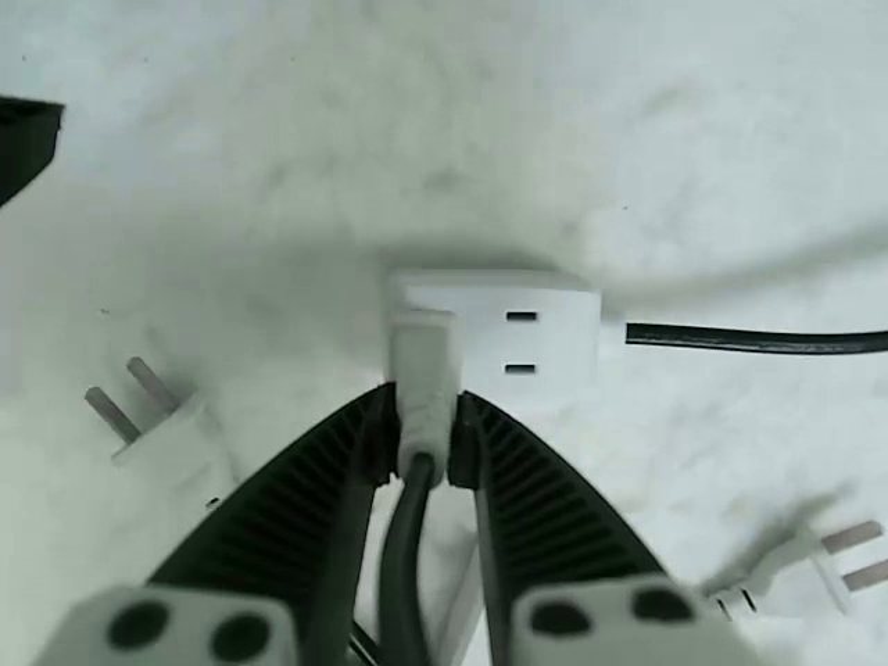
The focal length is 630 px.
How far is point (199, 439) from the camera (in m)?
0.16
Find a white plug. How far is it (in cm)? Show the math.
Position in the image: (419, 364)
Endpoints: (397, 397), (457, 397)
Size in pixels = 457 - 397 = 60 px
Actual size: about 1.3 cm
Depth = focal length * actual size / size in pixels = 630 * 1.3 / 60 = 13.7 cm
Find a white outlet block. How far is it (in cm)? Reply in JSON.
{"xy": [557, 346], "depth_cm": 15.9}
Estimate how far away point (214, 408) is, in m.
0.16
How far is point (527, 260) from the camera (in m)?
0.17
